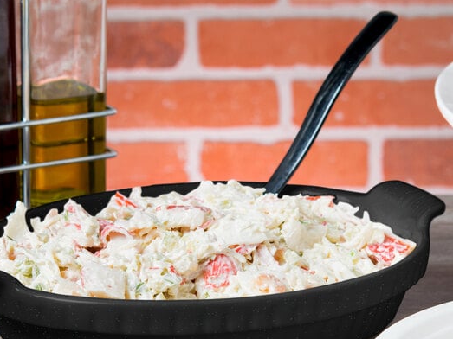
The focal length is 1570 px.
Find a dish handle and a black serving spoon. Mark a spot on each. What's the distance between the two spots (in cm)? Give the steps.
Dish handle: pixel (407, 201), depth: about 112.7 cm
Black serving spoon: pixel (329, 97), depth: about 123.3 cm
Difference in the image plane: about 9.7 cm
Depth difference = 123.3 - 112.7 = 10.6 cm
Straight-line distance = sqrt(difference in the image plane^2 + depth difference^2) = sqrt(9.7^2 + 10.6^2) = 14.4 cm
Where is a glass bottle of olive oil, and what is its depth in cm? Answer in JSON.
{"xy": [66, 141], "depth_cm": 130.0}
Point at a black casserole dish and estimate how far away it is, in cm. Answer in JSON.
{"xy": [203, 323], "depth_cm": 94.3}
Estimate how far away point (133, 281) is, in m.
0.99
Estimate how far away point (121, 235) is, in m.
1.05
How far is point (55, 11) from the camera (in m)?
1.27
